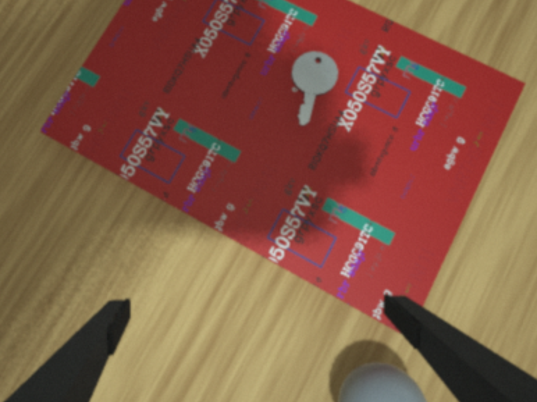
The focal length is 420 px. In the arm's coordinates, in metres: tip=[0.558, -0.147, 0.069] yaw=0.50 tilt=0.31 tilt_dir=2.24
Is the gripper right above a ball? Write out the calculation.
Ball: at (381, 398)
Where the gripper would land: (250, 277)
Error right in the image ~ 0.059 m
Error up in the image ~ -0.053 m
Image right, in the arm's axes = (cos(yaw), sin(yaw)) = (cos(0.50), sin(0.50)) = (0.878, 0.479)
Image up, in the arm's axes = (-sin(yaw), cos(yaw)) = (-0.479, 0.878)
Move = error right * image right + error up * image up = 0.059 * (0.878, 0.479) + (-0.053) * (-0.479, 0.878) = (0.077, -0.018) m
New position = tip + move = (0.558, -0.147) + (0.077, -0.018) = (0.635, -0.165) m
Distance to move = sqrt(0.077**2 + (-0.018)**2) = 0.079 m
Lined up (within 0.02 m)? 0.079 >= 0.02, so no
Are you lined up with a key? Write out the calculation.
Key: at (313, 79)
Where the gripper would land: (250, 277)
Error right in the image ~ 0.040 m
Error up in the image ~ 0.115 m
Image right, in the arm's axes = (cos(yaw), sin(yaw)) = (cos(0.50), sin(0.50)) = (0.878, 0.479)
Image up, in the arm's axes = (-sin(yaw), cos(yaw)) = (-0.479, 0.878)
Move = error right * image right + error up * image up = 0.040 * (0.878, 0.479) + 0.115 * (-0.479, 0.878) = (-0.020, 0.120) m
New position = tip + move = (0.558, -0.147) + (-0.020, 0.120) = (0.538, -0.027) m
Distance to move = sqrt((-0.020)**2 + 0.120**2) = 0.122 m
Lined up (within 0.02 m)? 0.122 >= 0.02, so no
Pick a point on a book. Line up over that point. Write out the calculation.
Book: at (239, 138)
Where the gripper would land: (250, 277)
Error right in the image ~ -0.005 m
Error up in the image ~ 0.080 m
Image right, in the arm's axes = (cos(yaw), sin(yaw)) = (cos(0.50), sin(0.50)) = (0.878, 0.479)
Image up, in the arm's axes = (-sin(yaw), cos(yaw)) = (-0.479, 0.878)
Move = error right * image right + error up * image up = -0.005 * (0.878, 0.479) + 0.080 * (-0.479, 0.878) = (-0.043, 0.068) m
New position = tip + move = (0.558, -0.147) + (-0.043, 0.068) = (0.515, -0.079) m
Distance to move = sqrt((-0.043)**2 + 0.068**2) = 0.080 m
Lined up before the move (within 0.02 m)? 0.080 >= 0.02, so no
